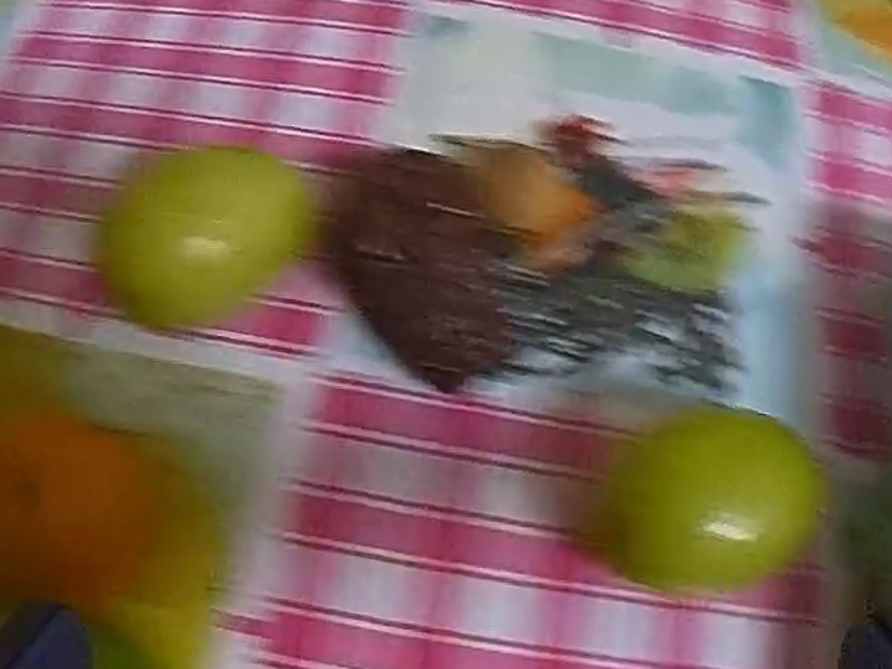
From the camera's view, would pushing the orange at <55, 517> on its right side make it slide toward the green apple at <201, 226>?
no
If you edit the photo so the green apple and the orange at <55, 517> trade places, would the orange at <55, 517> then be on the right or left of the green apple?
right
